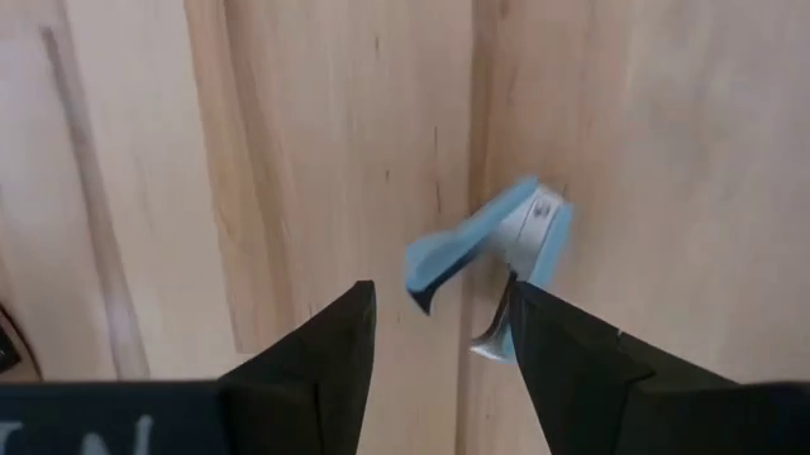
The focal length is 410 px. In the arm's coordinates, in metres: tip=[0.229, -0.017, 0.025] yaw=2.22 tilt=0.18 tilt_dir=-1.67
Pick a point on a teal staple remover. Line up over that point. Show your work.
Teal staple remover: pixel (519, 225)
Where the gripper would land: (450, 270)
Gap right in the picture ≈ 0.022 m
Gap up in the picture ≈ 0.014 m
Picture right, in the arm's axes = (cos(yaw), sin(yaw)) = (cos(2.22), sin(2.22)) = (-0.605, 0.797)
Picture up, in the arm's axes = (-sin(yaw), cos(yaw)) = (-0.797, -0.605)
Move = gap right × picture right + gap up × picture up = 0.022 × (-0.605, 0.797) + 0.014 × (-0.797, -0.605) = (-0.024, 0.009) m
Target = tip + move = (0.229, -0.017) + (-0.024, 0.009) = (0.205, -0.008) m
Length of the move = √((-0.024)² + 0.009²) = 0.026 m
Lined up before moving (within 0.02 m)? 0.026 ≥ 0.02, so no
